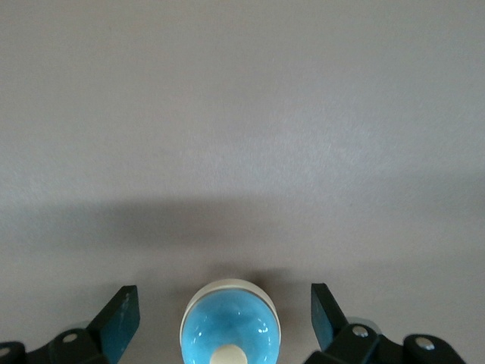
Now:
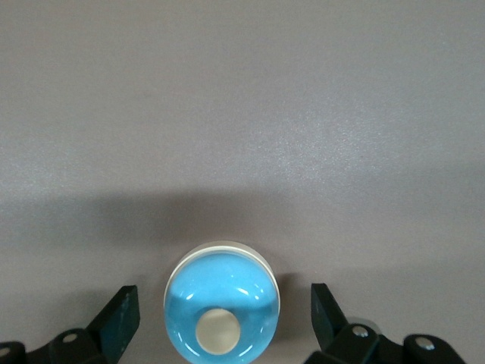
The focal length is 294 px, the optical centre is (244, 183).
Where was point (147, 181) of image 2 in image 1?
[164, 227]
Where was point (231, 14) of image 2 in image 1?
[236, 81]
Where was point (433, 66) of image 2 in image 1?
[412, 124]
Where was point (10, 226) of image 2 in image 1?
[45, 267]
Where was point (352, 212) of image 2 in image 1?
[343, 252]
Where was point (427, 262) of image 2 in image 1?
[410, 296]
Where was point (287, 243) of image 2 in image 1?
[286, 279]
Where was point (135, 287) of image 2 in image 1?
on the gripper
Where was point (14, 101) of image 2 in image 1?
[49, 158]
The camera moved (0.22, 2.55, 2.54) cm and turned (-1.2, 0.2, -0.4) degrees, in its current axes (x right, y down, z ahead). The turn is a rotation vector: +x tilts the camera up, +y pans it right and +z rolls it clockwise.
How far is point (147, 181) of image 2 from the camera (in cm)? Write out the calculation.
Same point in image 1: (164, 227)
Lens distortion: small
With the camera's turn undone = (164, 227) rotated by (1.2, -0.2, 0.4) degrees = (163, 220)
Disparity in y = 220 - 181 = 39 px
Pixels from centre = 220 - 183 = 37 px
Depth = (focal length * move down - pixels from centre * move ahead) / disparity = (294 * 2.55 - 37 * 2.54) / 39 = (749.7 - 93.98) / 39 = 655.72 / 39 = 16.8 cm
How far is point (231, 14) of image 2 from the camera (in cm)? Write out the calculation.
Same point in image 1: (236, 81)
Lens distortion: small
With the camera's turn undone = (236, 81) rotated by (1.2, -0.2, 0.4) degrees = (236, 74)
Disparity in y = 74 - 14 = 60 px
Pixels from centre = 74 - 183 = -109 px
Depth = (focal length * move down - pixels from centre * move ahead) / disparity = (294 * 2.55 - (-109) * 2.54) / 60 = (749.7 - (-276.86)) / 60 = 1026.56 / 60 = 17.1 cm
